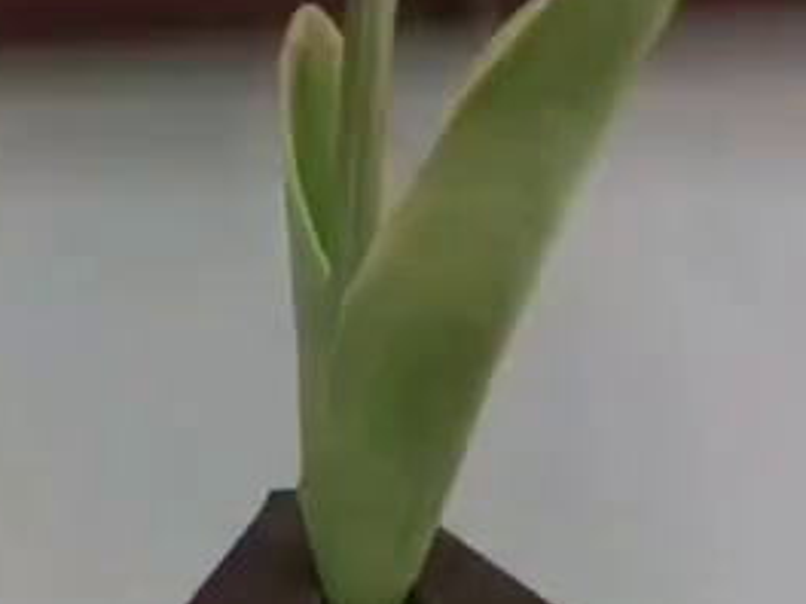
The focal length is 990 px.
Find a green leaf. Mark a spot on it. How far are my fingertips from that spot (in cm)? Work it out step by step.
Where the fingertips would meet: at (363, 533), depth ≈ 10.9 cm
Green leaf: at (441, 288), depth ≈ 8.0 cm
Ahead = object depth - fingertip depth = 8.0 - 10.9 = -2.9 cm
Right of the fingertips ≈ 0.3 cm
Down from the fingertips ≈ -2.5 cm
Total distance = sqrt(ahead^2 + right^2 + down^2) = sqrt((-2.9)^2 + 0.3^2 + (-2.5)^2) = 3.8 cm
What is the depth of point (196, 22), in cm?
17.8
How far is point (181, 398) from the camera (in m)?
0.176
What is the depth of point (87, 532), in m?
0.174
